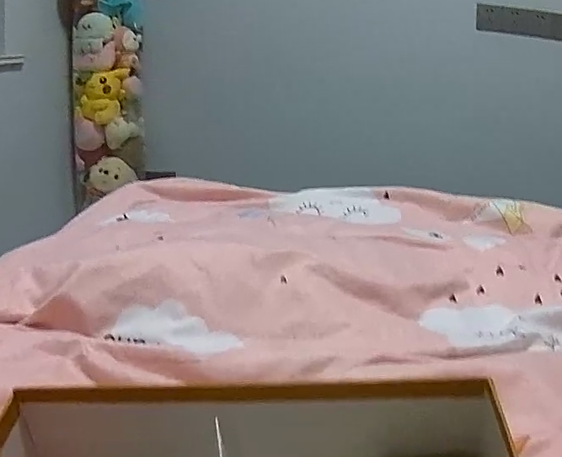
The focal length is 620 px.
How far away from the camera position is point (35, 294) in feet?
2.167

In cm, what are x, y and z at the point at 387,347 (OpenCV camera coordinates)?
(10.3, 11.4, 59.8)

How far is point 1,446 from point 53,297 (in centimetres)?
31.4

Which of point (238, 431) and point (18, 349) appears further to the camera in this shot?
point (18, 349)

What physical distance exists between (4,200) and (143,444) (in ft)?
5.976

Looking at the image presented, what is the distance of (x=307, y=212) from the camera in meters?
1.212

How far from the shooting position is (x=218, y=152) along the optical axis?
2338 millimetres

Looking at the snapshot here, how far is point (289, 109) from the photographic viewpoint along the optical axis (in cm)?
223.3

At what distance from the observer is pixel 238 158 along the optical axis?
7.621 ft

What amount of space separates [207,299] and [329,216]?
0.579 meters

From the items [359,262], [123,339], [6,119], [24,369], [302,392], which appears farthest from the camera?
[6,119]

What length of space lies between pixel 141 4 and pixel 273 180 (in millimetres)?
846

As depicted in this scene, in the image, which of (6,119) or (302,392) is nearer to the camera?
(302,392)

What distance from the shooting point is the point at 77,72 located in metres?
2.209

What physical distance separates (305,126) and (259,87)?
21.9 cm

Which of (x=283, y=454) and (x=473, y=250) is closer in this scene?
(x=283, y=454)

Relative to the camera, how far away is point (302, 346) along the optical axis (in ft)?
1.997

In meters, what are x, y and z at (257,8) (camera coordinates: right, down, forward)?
(-0.090, -0.800, 2.184)

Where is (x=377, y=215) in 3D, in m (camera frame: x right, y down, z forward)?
(0.182, -0.027, 1.208)

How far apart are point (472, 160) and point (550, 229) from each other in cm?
99.9

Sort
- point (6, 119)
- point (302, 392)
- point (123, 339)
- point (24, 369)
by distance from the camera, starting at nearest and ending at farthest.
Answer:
point (302, 392) → point (24, 369) → point (123, 339) → point (6, 119)

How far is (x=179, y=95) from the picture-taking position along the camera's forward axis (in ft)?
7.629

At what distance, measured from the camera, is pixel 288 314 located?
0.641 metres
